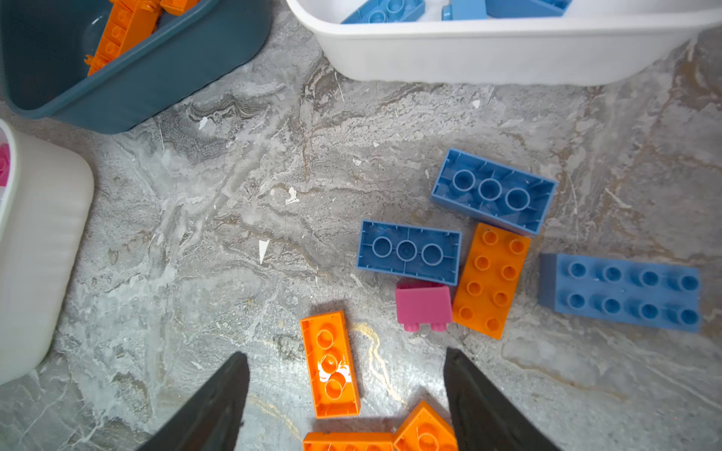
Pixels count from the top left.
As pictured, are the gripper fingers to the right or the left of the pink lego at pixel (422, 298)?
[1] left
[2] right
[1]
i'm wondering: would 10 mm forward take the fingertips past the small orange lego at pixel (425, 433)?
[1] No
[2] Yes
[1]
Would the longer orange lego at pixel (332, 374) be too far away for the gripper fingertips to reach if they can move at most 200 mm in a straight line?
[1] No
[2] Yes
[1]
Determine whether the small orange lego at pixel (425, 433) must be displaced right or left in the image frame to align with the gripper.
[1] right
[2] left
[2]
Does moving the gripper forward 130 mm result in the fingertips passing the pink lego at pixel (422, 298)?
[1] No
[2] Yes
[2]
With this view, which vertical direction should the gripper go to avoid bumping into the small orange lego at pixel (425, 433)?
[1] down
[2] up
[2]
